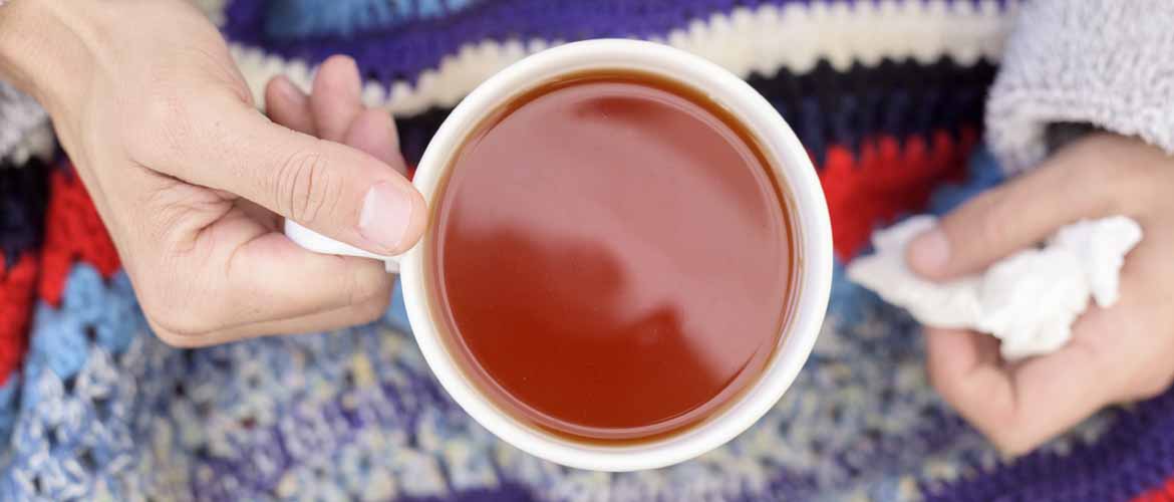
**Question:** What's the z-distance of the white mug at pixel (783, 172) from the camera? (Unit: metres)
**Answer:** 0.33 metres

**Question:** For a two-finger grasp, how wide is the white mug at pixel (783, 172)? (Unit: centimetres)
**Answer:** 10 centimetres

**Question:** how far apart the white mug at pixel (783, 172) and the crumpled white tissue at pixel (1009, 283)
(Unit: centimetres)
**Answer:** 7 centimetres

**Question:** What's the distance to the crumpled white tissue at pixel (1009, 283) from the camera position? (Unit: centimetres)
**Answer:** 36 centimetres

